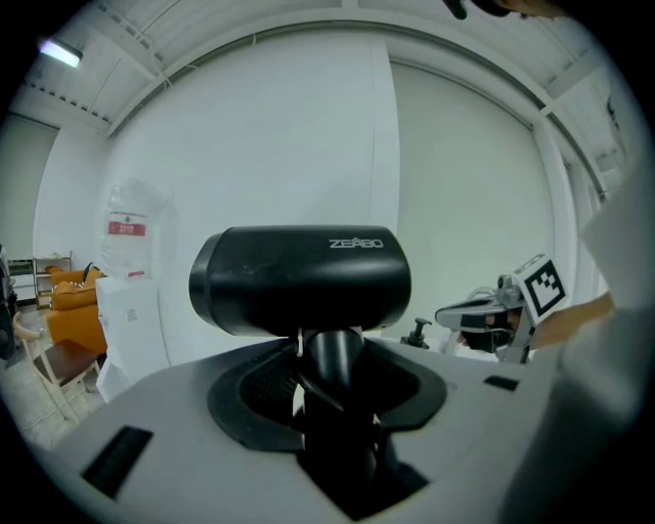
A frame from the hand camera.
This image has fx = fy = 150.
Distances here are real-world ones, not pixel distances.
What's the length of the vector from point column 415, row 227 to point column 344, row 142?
Around 467 mm.
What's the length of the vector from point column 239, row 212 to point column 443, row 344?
Around 890 mm.
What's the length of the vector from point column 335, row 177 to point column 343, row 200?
Around 86 mm.
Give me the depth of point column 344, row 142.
474 mm from the camera.
